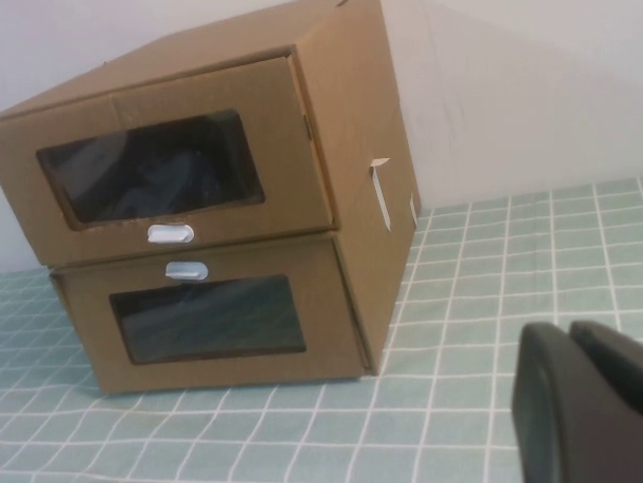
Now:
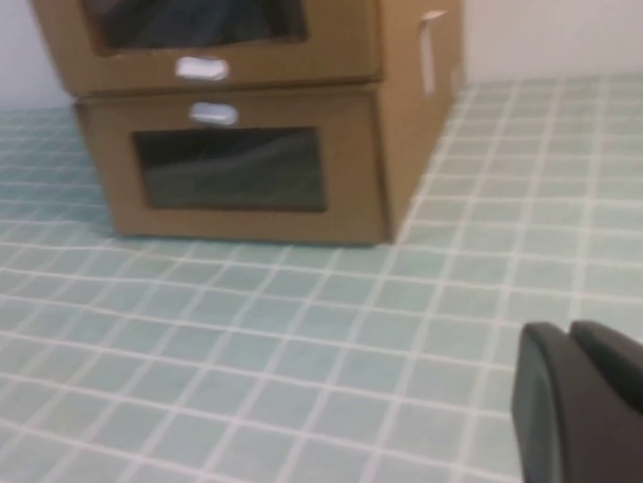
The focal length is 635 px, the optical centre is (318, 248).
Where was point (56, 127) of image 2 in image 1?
[36, 288]
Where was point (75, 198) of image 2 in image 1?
[59, 360]
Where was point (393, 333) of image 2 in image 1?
[387, 469]
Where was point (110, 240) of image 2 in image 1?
[97, 401]
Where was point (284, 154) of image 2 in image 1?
[262, 300]
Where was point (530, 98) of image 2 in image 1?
[485, 219]
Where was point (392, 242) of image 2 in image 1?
[375, 372]
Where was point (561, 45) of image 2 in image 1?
[505, 169]
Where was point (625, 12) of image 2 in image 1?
[557, 135]
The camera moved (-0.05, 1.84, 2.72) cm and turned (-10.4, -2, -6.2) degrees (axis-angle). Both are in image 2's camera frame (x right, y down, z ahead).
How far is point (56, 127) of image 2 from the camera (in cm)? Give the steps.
In image 1: (36, 288)
Lens distortion: small
Corrected for the turn = (36, 288) rotated by (10.4, 2, 6.2) degrees = (63, 143)
Shift in y = 143 − 127 = 16 px
Pixels from centre = 143 − 248 = -105 px
Depth = (focal length × move down − pixels from centre × move ahead) ÷ shift = (635 × 1.84 − (-105) × 2.72) ÷ 16 = (1168.4 − (-285.6)) ÷ 16 = 1454 ÷ 16 = 90.9 cm
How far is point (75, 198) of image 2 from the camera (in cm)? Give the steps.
In image 1: (59, 360)
Lens distortion: small
Corrected for the turn = (59, 360) rotated by (10.4, 2, 6.2) degrees = (83, 216)
Shift in y = 216 − 198 = 18 px
Pixels from centre = 216 − 248 = -32 px
Depth = (focal length × move down − pixels from centre × move ahead) ÷ shift = (635 × 1.84 − (-32) × 2.72) ÷ 18 = (1168.4 − (-87.04)) ÷ 18 = 1255.44 ÷ 18 = 69.7 cm
